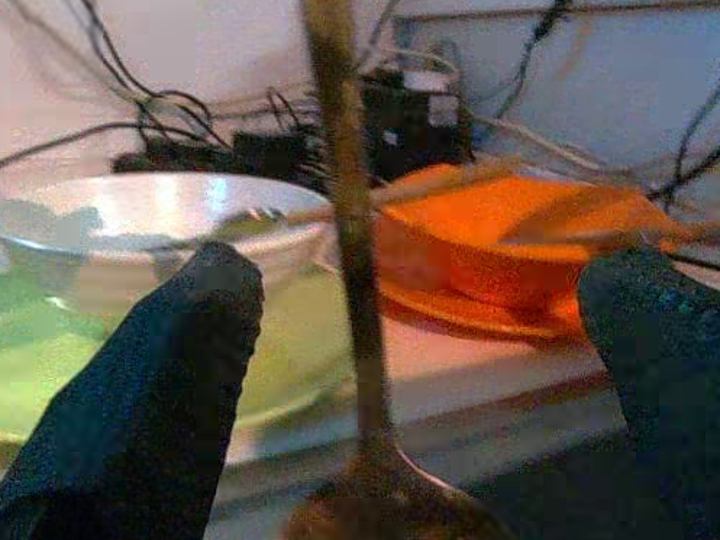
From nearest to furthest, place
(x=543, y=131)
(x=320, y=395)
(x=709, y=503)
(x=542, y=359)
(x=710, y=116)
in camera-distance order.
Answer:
(x=709, y=503) < (x=320, y=395) < (x=542, y=359) < (x=710, y=116) < (x=543, y=131)

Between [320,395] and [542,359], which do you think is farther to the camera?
[542,359]

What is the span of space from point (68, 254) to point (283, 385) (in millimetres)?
99

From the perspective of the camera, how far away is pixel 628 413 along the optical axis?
0.086m

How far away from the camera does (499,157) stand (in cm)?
65.0

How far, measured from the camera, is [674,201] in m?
0.453

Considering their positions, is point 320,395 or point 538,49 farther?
point 538,49

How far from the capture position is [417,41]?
82.5 centimetres

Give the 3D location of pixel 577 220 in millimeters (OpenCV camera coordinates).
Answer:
(156, -36, 412)

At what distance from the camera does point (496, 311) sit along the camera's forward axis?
0.341 meters

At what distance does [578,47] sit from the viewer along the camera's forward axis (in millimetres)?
553

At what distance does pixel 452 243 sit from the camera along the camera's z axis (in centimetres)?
31.0

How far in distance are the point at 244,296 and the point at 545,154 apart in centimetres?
54.6

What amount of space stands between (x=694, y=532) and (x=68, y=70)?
749 mm

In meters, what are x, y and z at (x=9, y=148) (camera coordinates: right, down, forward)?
(-0.394, -0.138, 0.661)

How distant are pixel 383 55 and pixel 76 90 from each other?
0.398 metres

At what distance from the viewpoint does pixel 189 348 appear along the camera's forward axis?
2.93 inches

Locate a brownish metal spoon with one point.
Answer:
(345, 186)
